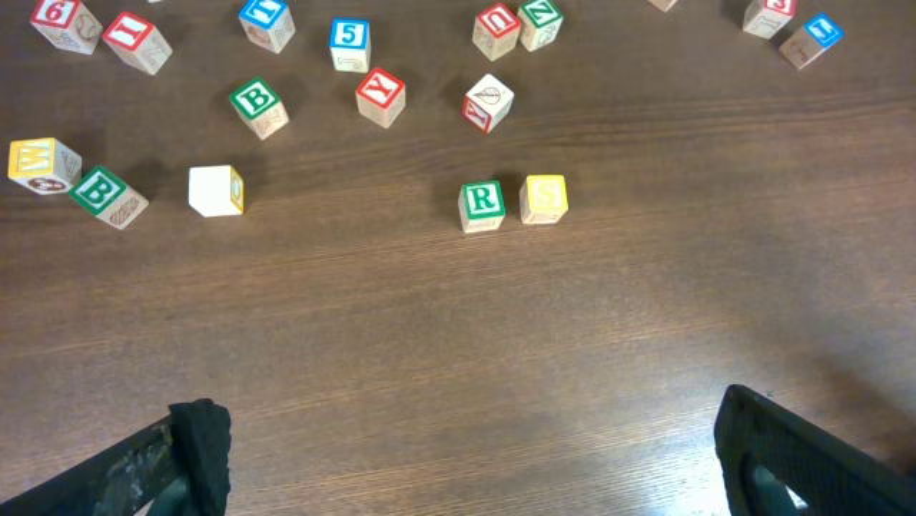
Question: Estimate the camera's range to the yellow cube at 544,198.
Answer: 14.3 in

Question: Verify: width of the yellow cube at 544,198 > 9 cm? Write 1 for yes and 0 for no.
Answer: 0

